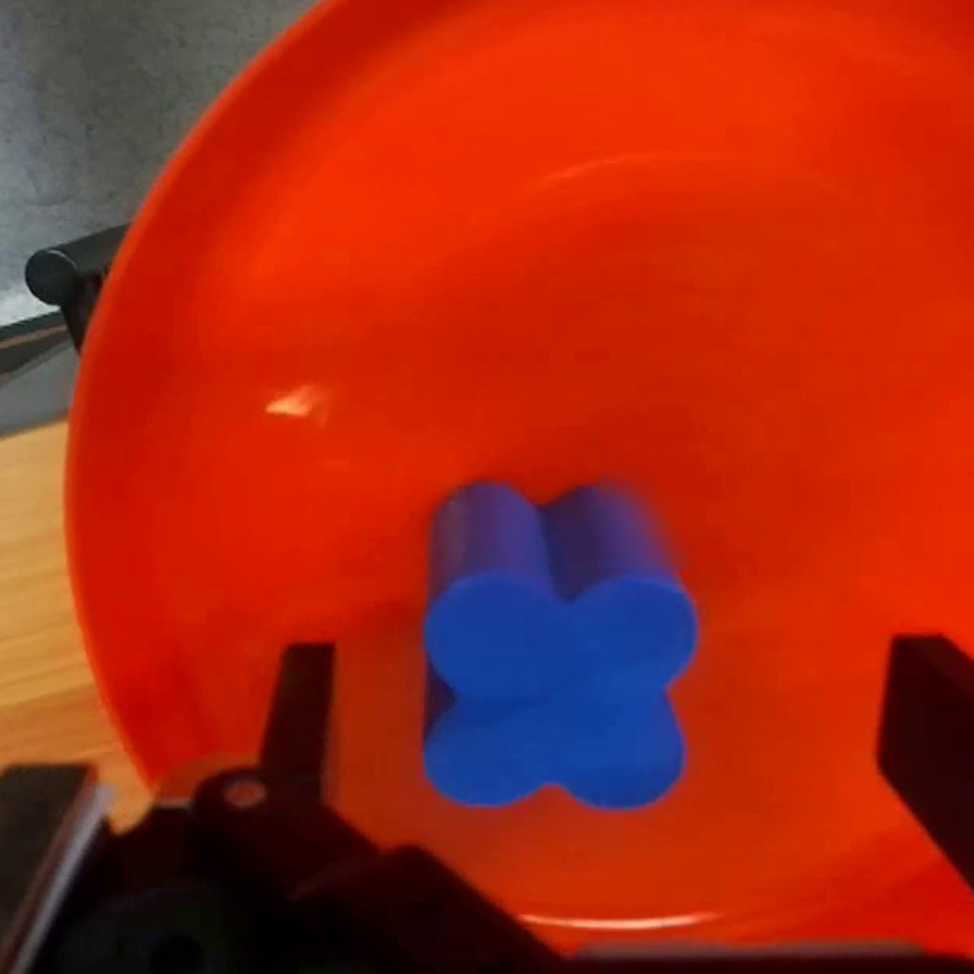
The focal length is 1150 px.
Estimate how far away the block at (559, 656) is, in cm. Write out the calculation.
Actual span ≈ 4.4 cm
Edges: (556, 788), (563, 496)
Span in pixels = √((563 − 556)² + (788 − 496)²) = 292 px
Depth = focal length × actual span ÷ span in pixels = 1150 × 4.4 ÷ 292 = 17.3 cm
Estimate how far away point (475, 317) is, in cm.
17.0
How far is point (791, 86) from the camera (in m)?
0.15
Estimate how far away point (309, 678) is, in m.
0.14
